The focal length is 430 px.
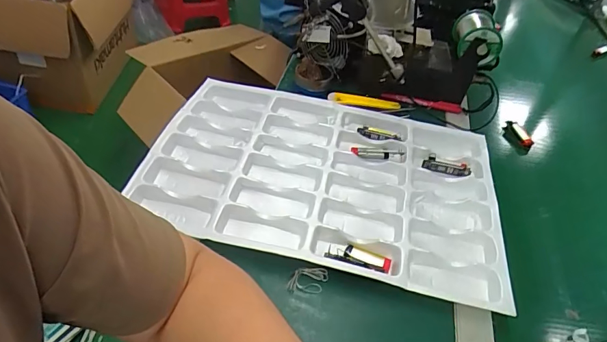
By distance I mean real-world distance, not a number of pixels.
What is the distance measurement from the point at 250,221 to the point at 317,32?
0.349 metres

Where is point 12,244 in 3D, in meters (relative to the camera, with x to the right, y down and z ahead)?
(-0.147, 0.037, 0.218)

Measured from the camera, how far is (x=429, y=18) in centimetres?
103.5

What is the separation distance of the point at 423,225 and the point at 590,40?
1166 mm

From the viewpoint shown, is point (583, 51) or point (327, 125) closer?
point (327, 125)

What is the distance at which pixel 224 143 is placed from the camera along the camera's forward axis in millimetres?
619

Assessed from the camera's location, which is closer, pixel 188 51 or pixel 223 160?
pixel 223 160

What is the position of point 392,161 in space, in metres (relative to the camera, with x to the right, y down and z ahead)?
(0.129, -0.014, 0.627)

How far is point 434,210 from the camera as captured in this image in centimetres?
57.1

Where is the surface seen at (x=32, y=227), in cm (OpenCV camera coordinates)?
(-14.8, 3.1, 23.6)

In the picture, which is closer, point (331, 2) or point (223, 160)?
point (223, 160)

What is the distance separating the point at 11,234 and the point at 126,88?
1373 mm

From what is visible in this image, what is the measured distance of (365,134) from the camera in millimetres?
669

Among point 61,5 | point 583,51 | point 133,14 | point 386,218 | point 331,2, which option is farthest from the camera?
point 133,14

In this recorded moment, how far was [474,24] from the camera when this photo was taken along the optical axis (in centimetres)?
75.4

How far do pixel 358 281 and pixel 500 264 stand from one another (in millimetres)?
175

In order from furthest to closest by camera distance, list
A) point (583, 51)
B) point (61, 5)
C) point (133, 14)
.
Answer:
point (133, 14), point (61, 5), point (583, 51)

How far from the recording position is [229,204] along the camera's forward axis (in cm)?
52.3

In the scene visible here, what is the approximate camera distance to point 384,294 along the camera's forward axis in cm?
47.0

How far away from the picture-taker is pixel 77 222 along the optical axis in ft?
0.828

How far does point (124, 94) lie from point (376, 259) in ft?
4.061

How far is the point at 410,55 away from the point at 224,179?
39.5cm

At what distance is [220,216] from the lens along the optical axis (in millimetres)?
534
